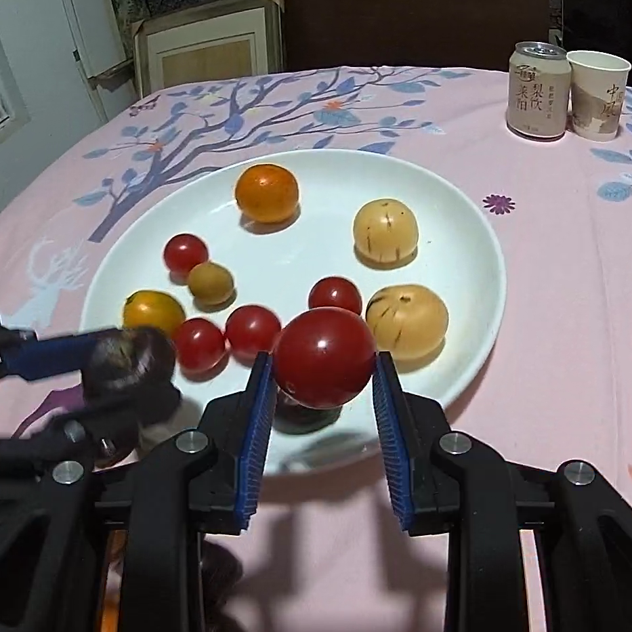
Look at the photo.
**Question:** On the horizontal interval spanning the centers of the mangosteen and the red tomato at 324,365, which end, left or right, is the mangosteen at?
A. left
B. right
**Answer:** A. left

**Question:** Suppose someone rolled the red tomato at 324,365 directly at the mangosteen. Would it head toward the left or right of the photo?
A. right
B. left
**Answer:** B. left

**Question:** Under the convention that brightness falls off with distance from the lens in a depth image, which object shows up more brightly, the red tomato at 324,365 or the paper cup?
A. the red tomato
B. the paper cup
**Answer:** A. the red tomato

**Question:** Suppose a depth sensor's output is colored so far things are bright and near things are dark. Which of the red tomato at 324,365 or the paper cup shows up brighter?
A. the paper cup
B. the red tomato
**Answer:** A. the paper cup

**Question:** With the camera turning leftward, would whatever is at the centre of the current view leave the shot later or earlier than the paper cup?
A. later
B. earlier
**Answer:** A. later

**Question:** Sweeping your eyes across from the right edge, would the paper cup be seen after or before the midpoint?
A. after
B. before
**Answer:** B. before

